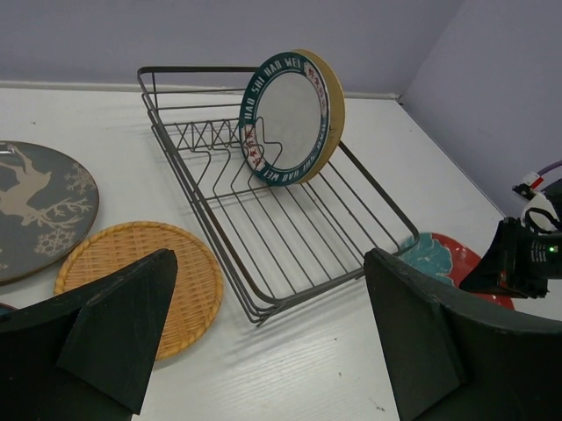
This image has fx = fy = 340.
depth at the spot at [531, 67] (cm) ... 71.8
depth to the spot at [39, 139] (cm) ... 49.2
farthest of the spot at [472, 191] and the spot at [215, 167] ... spot at [472, 191]
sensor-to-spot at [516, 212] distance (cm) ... 78.3
